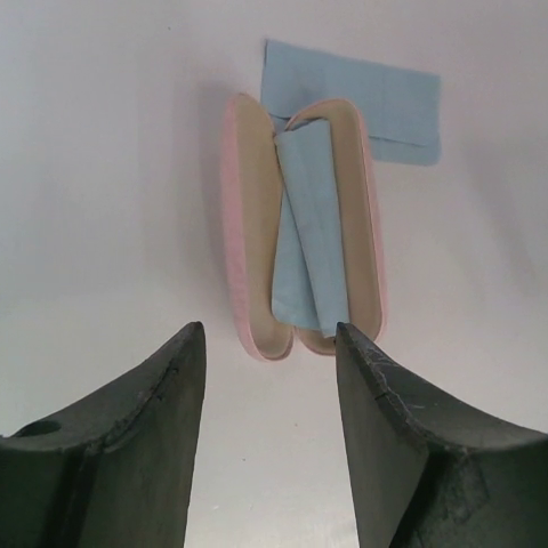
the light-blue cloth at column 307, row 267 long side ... 0.127 meters
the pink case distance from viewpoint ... 0.286 meters
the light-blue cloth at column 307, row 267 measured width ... 0.039 meters
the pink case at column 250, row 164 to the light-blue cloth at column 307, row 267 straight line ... 0.071 meters
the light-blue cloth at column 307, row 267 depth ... 0.305 meters
